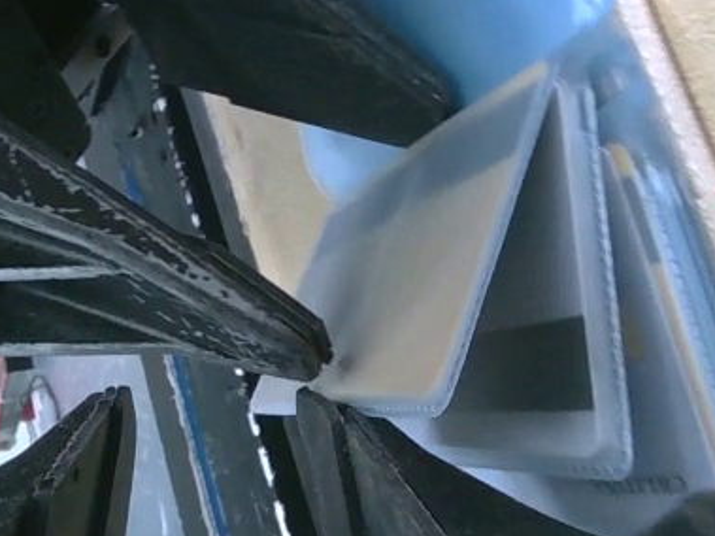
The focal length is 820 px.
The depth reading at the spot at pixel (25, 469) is 9.1cm.
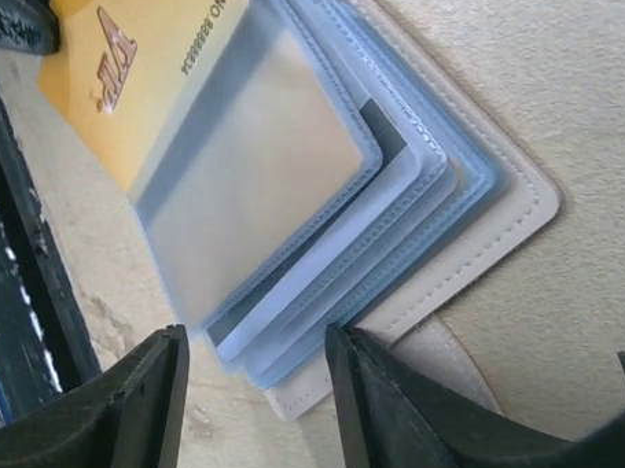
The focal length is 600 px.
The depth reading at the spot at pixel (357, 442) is 11.9cm.
